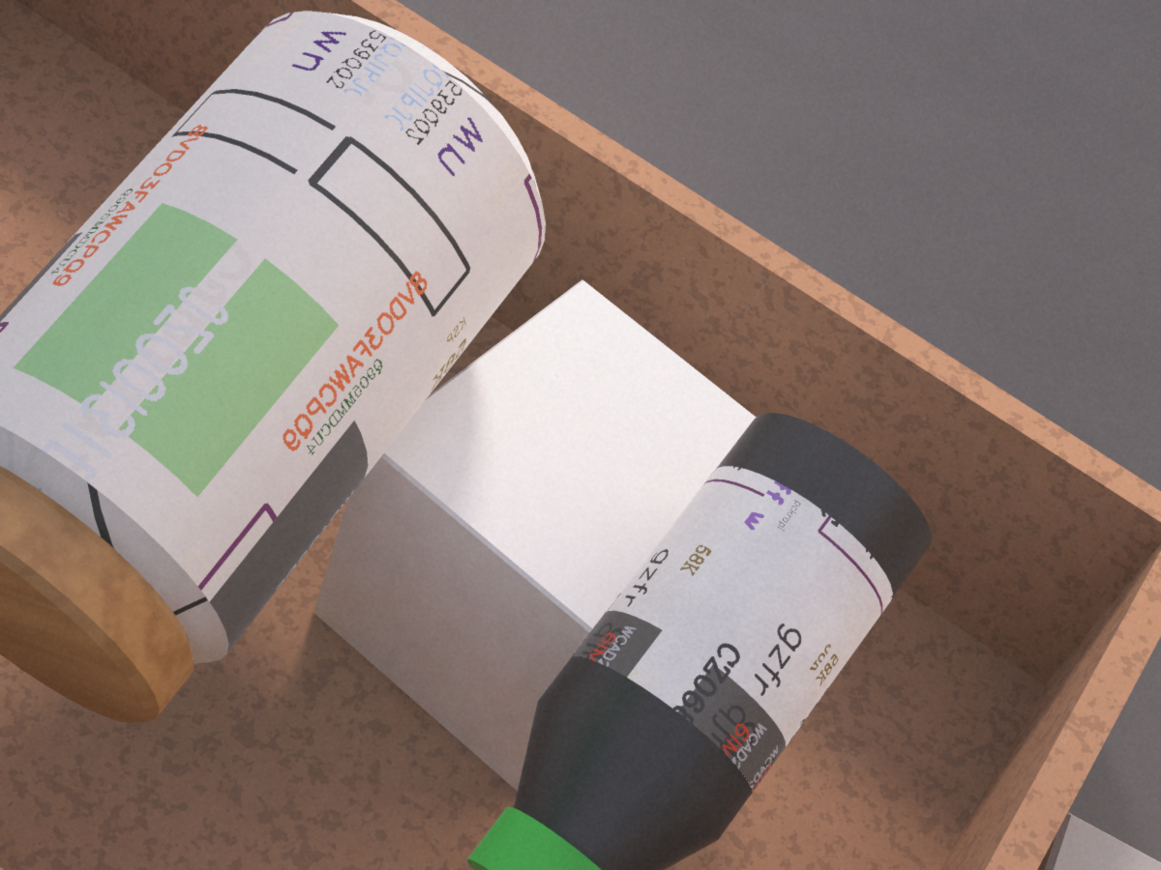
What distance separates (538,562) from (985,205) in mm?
288

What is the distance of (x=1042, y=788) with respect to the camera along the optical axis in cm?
45.1

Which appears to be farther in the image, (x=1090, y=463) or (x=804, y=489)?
(x=1090, y=463)

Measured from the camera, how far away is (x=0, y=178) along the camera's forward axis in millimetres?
576

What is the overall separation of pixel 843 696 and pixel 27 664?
212mm

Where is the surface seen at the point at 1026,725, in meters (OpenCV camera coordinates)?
(0.115, 0.075, 0.543)

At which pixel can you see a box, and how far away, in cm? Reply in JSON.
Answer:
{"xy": [520, 514], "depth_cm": 46.2}

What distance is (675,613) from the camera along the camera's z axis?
41.9 centimetres

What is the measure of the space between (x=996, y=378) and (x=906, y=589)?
0.318 feet

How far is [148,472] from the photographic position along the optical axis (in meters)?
0.389

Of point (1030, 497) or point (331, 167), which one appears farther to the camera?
point (1030, 497)

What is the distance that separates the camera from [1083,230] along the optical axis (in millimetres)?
691

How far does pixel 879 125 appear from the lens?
0.697m

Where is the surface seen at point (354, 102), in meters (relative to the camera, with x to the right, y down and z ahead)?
(-0.046, -0.067, 0.425)

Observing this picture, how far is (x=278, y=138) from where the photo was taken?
1.379ft

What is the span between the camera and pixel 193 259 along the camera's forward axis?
0.406m

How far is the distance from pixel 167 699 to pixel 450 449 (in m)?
0.091

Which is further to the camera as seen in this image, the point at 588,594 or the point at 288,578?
the point at 288,578
